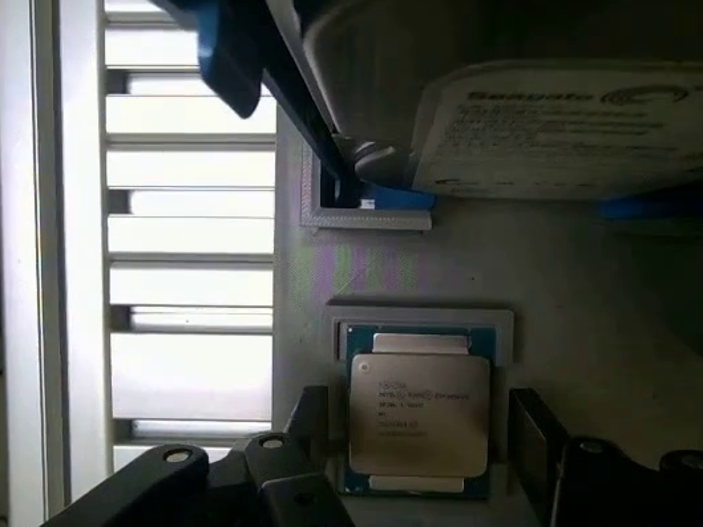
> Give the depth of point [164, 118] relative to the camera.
178 mm
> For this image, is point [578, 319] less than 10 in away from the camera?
yes
